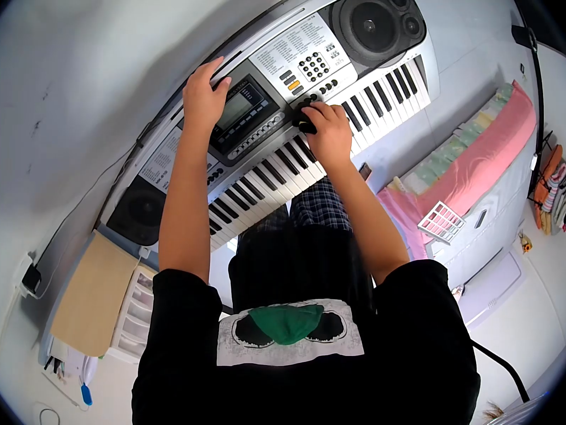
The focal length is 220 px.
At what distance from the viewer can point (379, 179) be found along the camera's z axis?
4.309 feet

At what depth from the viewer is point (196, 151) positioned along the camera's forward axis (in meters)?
0.279

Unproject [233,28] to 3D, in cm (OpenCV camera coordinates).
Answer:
(-17.9, -69.9, 58.8)

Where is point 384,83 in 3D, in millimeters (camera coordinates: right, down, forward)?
(234, -287, 389)

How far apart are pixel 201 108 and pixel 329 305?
325mm

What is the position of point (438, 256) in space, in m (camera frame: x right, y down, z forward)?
(1.094, 0.314, 1.216)

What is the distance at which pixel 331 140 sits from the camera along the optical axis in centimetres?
33.7

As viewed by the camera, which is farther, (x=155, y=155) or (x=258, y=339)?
(x=155, y=155)

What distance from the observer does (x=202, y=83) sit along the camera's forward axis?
26.8 centimetres

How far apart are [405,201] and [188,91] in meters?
1.205

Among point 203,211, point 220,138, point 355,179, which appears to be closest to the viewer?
point 203,211

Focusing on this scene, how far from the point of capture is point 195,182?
285 millimetres

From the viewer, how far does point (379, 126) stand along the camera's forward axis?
46.3cm

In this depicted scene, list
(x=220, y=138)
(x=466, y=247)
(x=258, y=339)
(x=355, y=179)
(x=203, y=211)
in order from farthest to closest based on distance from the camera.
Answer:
(x=466, y=247) → (x=220, y=138) → (x=355, y=179) → (x=203, y=211) → (x=258, y=339)

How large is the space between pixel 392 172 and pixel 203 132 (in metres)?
1.311

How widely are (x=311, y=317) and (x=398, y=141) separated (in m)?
1.301

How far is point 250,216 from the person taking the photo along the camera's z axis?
23.16 inches

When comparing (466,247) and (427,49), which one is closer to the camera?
(427,49)

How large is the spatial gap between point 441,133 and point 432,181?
427mm

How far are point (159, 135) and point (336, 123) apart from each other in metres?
0.333

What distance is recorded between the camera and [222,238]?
62.2 cm

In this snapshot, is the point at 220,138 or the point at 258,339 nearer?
the point at 258,339

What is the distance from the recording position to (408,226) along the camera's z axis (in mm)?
1166
